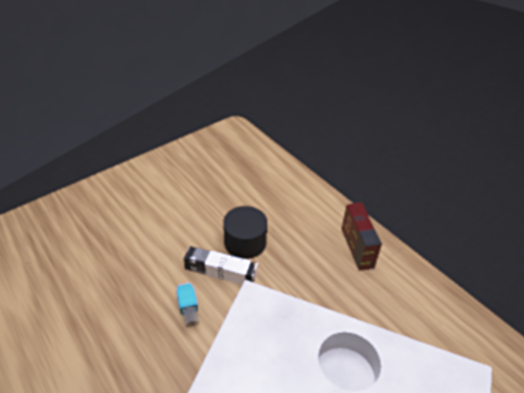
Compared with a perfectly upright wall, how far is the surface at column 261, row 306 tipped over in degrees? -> ~90 degrees
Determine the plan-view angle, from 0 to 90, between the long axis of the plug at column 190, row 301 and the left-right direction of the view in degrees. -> ~73 degrees
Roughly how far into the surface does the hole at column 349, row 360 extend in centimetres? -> ~2.6 centimetres
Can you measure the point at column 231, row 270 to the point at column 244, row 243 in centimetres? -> ~3.0 centimetres
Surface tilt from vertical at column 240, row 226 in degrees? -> ~90 degrees
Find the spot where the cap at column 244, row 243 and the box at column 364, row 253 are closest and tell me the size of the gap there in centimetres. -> ~8.0 centimetres
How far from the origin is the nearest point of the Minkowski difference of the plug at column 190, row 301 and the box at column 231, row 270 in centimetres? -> ~1.9 centimetres
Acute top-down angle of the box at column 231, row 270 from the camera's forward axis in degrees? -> ~76 degrees
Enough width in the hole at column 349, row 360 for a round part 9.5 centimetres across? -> no
